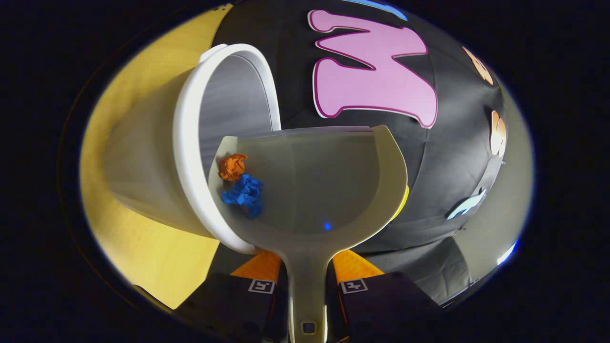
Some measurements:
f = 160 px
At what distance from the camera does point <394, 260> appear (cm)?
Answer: 60.1 centimetres
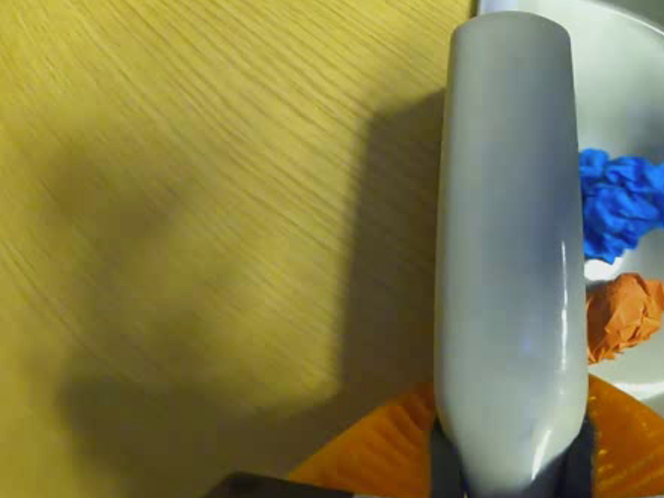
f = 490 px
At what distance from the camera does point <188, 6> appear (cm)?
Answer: 18.8 centimetres
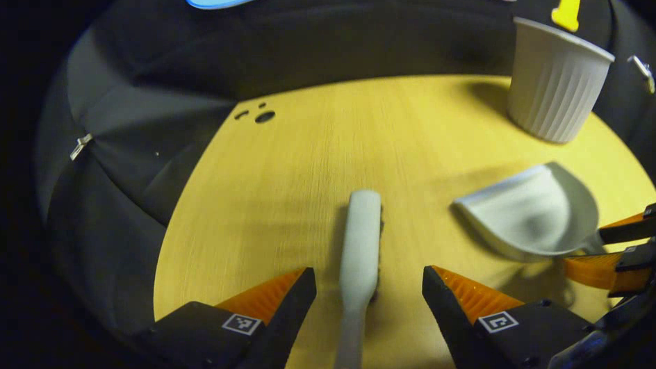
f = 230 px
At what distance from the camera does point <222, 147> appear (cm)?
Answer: 47.6 centimetres
